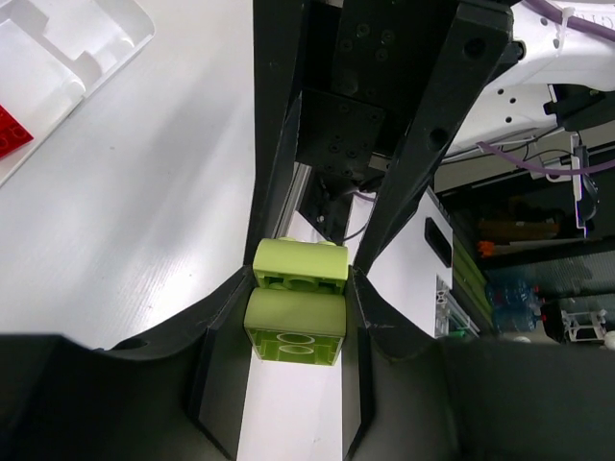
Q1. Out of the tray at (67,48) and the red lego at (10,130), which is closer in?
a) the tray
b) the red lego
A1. b)

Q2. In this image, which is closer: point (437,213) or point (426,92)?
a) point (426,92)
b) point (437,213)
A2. a)

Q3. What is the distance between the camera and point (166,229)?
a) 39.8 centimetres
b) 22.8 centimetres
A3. a)

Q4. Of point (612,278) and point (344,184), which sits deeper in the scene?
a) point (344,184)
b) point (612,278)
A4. b)

